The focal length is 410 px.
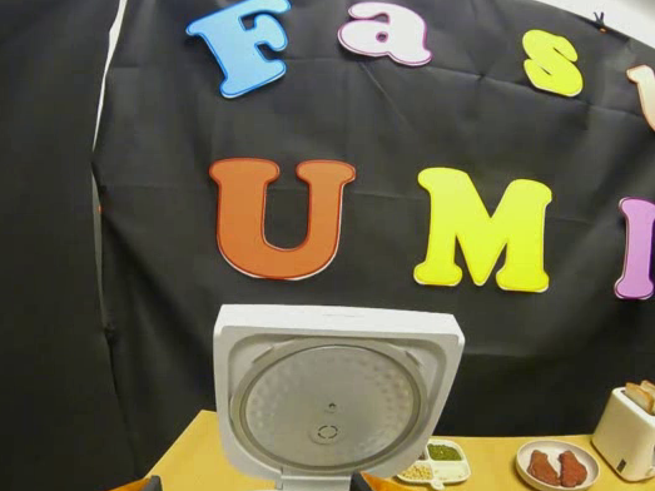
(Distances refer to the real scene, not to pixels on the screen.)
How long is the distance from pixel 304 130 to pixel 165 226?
0.403 m

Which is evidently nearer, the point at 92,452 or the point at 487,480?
the point at 487,480

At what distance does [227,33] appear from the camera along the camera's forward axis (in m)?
0.879

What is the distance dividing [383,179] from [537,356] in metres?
0.592

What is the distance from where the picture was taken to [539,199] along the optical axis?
0.862m

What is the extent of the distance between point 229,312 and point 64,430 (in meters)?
0.704

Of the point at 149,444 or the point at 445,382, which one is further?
the point at 149,444

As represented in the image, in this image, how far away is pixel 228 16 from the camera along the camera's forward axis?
0.874 m

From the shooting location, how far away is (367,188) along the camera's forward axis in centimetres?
88.6

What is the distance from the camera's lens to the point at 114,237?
85.8cm

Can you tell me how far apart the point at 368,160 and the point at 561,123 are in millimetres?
529

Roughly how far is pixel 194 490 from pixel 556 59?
4.477ft

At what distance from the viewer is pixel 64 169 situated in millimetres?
733

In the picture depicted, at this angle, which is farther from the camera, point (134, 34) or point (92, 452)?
point (134, 34)

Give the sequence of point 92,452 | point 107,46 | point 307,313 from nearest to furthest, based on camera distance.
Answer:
1. point 307,313
2. point 92,452
3. point 107,46

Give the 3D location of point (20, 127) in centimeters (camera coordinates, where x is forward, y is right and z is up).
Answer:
(60.1, -59.3, 30.9)

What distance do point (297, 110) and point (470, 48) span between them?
0.494 m

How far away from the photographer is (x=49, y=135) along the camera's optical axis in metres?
0.681

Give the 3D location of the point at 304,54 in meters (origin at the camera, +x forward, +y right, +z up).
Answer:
(0.886, -0.036, 0.540)

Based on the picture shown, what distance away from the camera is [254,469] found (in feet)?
1.196

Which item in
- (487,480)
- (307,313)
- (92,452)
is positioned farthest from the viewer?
(92,452)

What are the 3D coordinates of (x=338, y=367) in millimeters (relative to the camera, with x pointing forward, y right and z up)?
(343, 12, -123)

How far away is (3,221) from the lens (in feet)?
1.878
